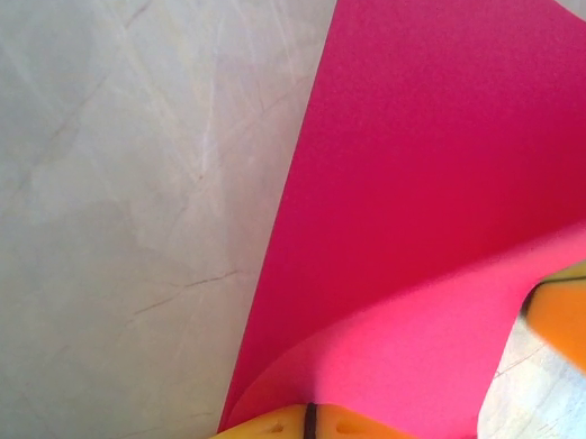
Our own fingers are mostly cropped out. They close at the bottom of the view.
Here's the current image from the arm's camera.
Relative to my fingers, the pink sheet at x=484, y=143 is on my right.
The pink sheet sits 9 centimeters from the camera.
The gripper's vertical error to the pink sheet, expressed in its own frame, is 5 centimeters up.
